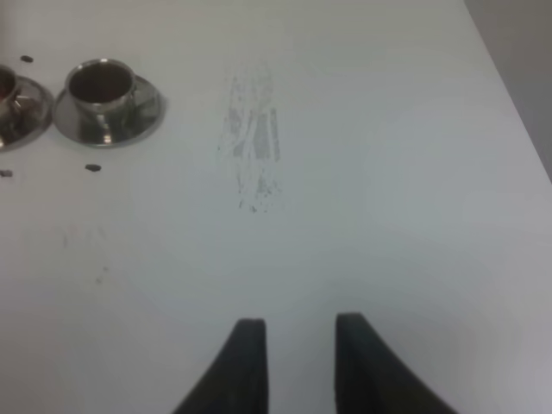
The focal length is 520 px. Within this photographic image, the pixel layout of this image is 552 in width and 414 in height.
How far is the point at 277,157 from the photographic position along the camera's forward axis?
464 mm

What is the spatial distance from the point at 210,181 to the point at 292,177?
0.236 ft

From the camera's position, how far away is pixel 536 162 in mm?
480

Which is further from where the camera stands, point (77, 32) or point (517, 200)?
point (77, 32)

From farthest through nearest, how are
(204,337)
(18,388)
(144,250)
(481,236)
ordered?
(481,236) → (144,250) → (204,337) → (18,388)

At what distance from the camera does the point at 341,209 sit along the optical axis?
1.427 ft

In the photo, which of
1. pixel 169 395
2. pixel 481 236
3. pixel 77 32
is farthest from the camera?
pixel 77 32

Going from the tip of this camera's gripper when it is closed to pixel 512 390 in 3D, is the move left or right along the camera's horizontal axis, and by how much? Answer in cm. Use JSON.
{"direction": "right", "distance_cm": 4.3}

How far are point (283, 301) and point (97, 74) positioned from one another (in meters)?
0.258

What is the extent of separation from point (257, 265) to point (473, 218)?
0.613 feet

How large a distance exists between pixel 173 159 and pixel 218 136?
0.047 m

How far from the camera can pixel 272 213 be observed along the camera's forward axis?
427mm

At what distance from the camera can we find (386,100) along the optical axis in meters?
0.516

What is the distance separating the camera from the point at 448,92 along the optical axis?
529mm

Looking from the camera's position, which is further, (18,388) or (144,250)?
(144,250)

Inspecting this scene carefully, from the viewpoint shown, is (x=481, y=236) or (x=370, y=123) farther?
(x=370, y=123)

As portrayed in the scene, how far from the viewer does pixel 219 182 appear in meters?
0.443

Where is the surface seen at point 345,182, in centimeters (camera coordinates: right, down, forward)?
(6.2, -2.4, 45.2)

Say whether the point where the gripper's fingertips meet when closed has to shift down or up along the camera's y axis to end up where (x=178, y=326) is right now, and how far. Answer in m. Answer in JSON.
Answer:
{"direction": "down", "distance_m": 0.050}

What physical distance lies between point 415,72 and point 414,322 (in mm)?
283

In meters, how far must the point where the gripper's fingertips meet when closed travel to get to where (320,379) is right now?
0.245

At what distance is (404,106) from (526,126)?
0.120 meters

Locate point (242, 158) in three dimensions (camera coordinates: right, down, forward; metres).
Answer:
(-0.028, -0.046, 0.461)

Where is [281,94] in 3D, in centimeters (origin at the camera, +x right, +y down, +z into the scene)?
(0.7, -11.4, 51.3)

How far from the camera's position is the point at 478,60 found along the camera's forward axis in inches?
22.12

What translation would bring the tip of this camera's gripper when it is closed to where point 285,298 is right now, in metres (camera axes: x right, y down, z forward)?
(0.003, 0.034, 0.263)

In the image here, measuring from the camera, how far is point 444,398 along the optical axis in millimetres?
349
